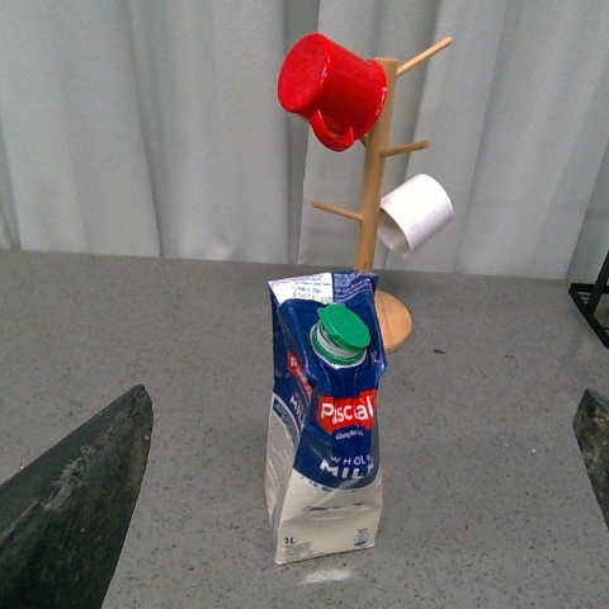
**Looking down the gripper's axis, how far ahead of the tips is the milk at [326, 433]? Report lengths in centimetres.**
12.2 cm.

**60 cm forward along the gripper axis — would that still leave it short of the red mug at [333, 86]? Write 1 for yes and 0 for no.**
0

